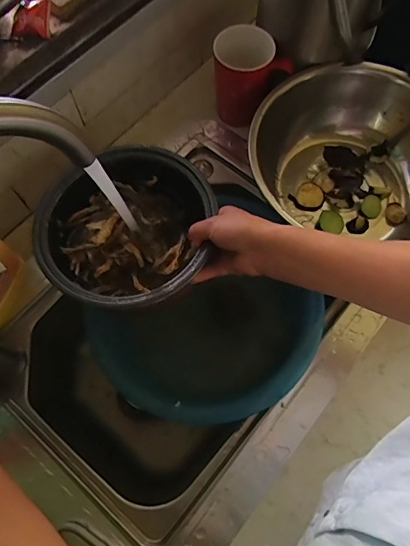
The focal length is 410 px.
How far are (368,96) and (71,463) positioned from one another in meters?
0.613

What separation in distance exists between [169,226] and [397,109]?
364 mm

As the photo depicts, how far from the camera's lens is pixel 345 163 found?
0.610 m

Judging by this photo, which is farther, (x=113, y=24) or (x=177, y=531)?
(x=113, y=24)

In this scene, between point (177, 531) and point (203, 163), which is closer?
point (177, 531)

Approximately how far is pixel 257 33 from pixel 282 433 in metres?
0.519

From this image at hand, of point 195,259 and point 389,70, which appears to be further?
point 389,70

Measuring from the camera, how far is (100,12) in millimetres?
515

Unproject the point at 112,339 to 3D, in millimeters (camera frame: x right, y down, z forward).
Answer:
(-134, 96, 595)

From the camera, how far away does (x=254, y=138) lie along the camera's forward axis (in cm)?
51.6

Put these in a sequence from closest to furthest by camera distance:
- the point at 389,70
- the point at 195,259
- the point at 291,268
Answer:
1. the point at 291,268
2. the point at 195,259
3. the point at 389,70

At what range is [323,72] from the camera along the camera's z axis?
0.547 metres

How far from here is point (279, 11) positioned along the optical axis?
0.524 m

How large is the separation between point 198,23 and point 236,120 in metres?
0.160

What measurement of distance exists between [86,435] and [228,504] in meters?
0.247

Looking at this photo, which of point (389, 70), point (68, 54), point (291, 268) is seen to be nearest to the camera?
point (291, 268)

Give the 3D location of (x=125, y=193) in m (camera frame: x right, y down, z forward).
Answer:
(-0.103, -0.103, 0.530)

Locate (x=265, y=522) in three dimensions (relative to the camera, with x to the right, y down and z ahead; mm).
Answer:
(67, 276, 453)

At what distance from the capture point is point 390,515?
0.221 meters

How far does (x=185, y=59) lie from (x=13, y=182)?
335mm

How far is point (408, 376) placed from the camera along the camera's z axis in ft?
1.683

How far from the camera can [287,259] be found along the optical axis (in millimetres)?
389

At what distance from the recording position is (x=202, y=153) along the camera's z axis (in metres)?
0.632
